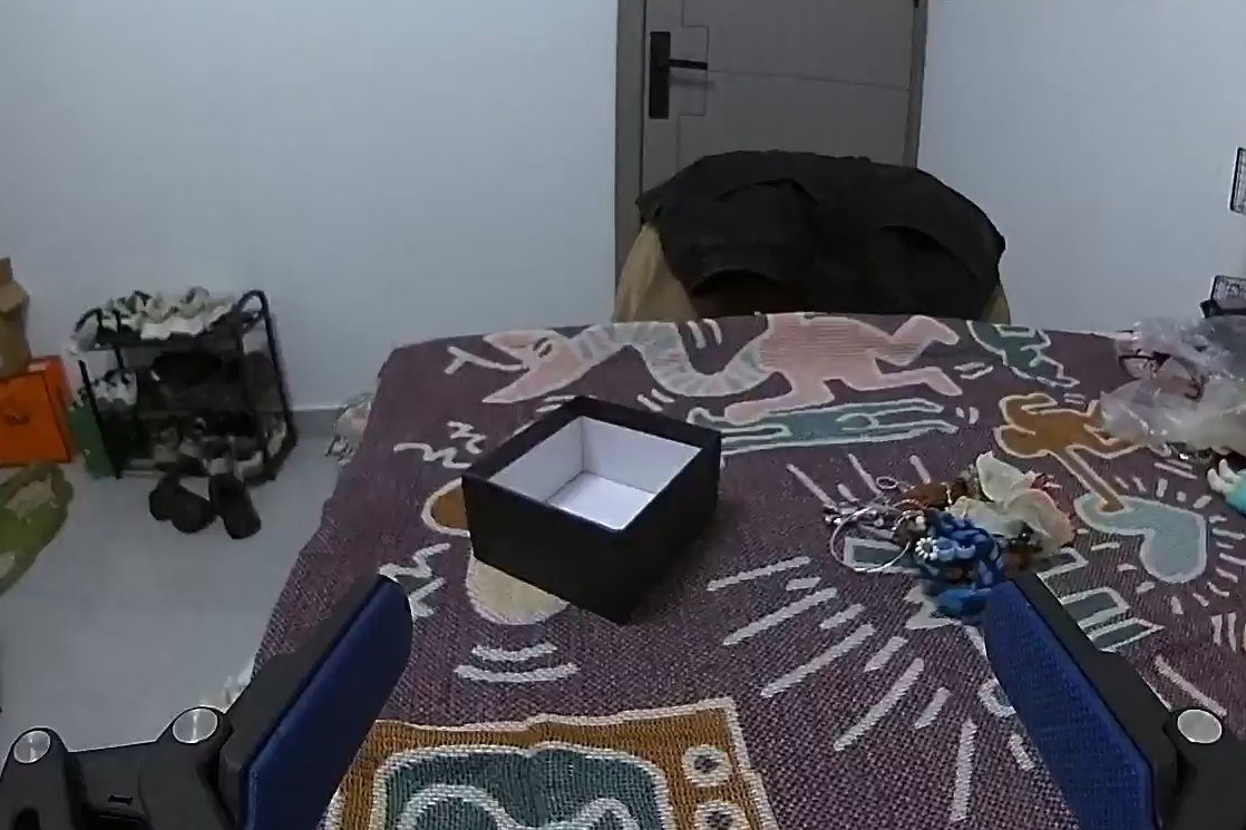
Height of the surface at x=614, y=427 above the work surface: 41 mm.
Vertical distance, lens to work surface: 257 mm.
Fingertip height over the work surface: 171 mm.
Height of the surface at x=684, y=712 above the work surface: 0 mm.
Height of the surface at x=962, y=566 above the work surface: 15 mm.
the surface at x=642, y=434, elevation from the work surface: 42 mm.
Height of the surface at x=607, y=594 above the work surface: 16 mm.
